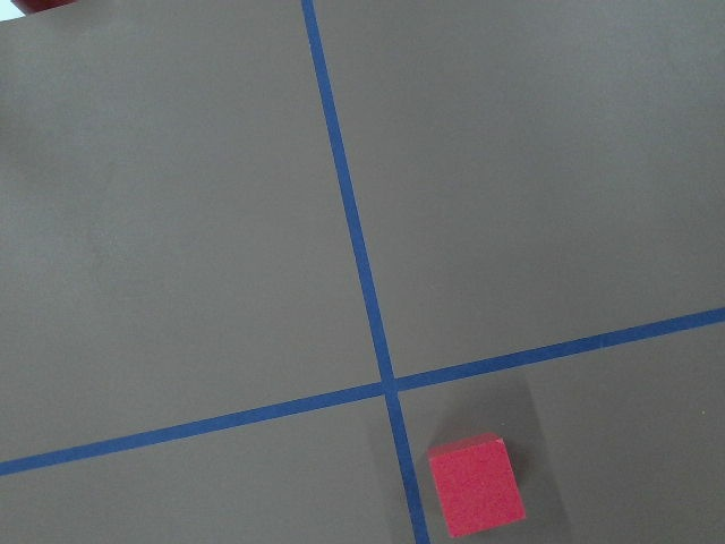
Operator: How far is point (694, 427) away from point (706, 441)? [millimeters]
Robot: 12
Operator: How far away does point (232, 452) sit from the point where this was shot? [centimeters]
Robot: 40.1
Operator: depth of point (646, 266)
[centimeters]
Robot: 39.8
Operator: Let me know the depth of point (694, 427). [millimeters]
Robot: 376
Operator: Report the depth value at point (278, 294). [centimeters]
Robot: 41.9
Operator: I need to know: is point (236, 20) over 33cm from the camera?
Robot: Yes.
